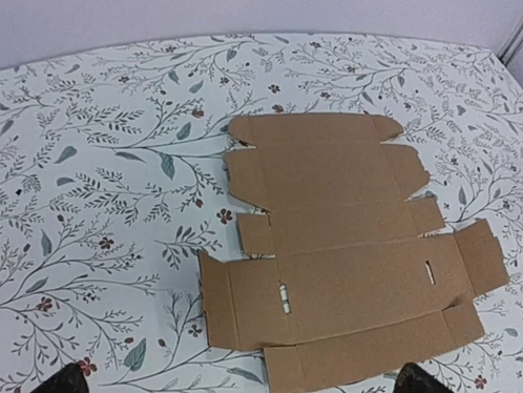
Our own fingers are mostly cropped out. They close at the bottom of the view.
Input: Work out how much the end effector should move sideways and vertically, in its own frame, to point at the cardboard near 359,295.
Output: 12.2 cm to the right, then 14.4 cm down
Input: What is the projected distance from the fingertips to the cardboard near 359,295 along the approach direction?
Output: 21.7 cm
